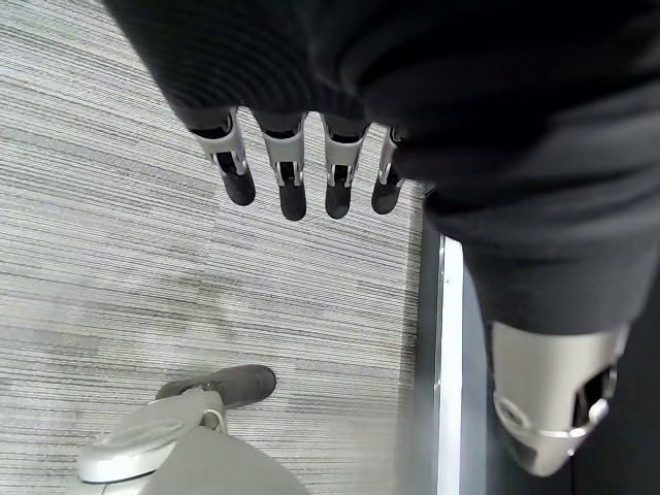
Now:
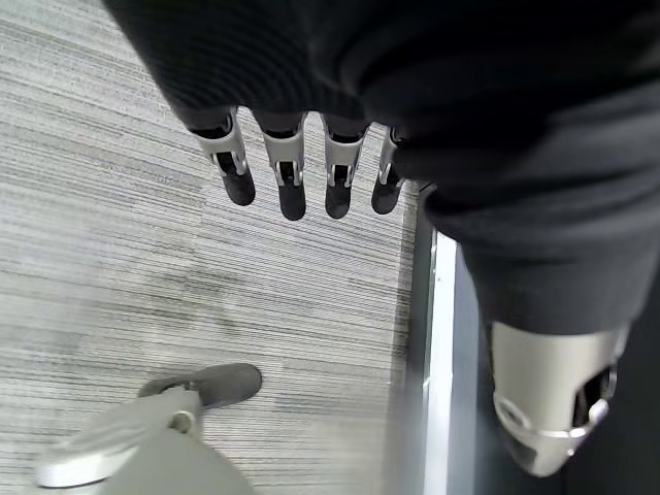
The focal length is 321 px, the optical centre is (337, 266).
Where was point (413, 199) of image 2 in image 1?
[419, 202]
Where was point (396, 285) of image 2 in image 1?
[404, 287]
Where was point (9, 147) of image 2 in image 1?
[28, 155]
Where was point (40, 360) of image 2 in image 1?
[61, 363]
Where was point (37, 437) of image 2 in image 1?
[60, 439]
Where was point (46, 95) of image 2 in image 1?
[63, 103]
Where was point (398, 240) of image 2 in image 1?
[405, 243]
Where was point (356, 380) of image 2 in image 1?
[366, 380]
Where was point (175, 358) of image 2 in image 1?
[191, 360]
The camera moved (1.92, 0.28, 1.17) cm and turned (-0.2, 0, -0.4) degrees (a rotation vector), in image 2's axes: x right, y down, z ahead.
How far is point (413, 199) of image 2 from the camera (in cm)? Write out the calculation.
Match in image 1: (419, 202)
Lens distortion: small
Corrected for the turn = (419, 202) rotated by (0.2, 0, 0.4) degrees = (420, 201)
Parallax in x = 420 - 413 = 7 px, too small to triangulate
Estimated depth: about 73.4 cm
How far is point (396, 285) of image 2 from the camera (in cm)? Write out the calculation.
Match in image 1: (404, 287)
Lens distortion: small
Corrected for the turn = (404, 287) rotated by (0.2, 0, 0.4) degrees = (404, 286)
Parallax in x = 404 - 396 = 8 px, too small to triangulate
Estimated depth: about 68.3 cm
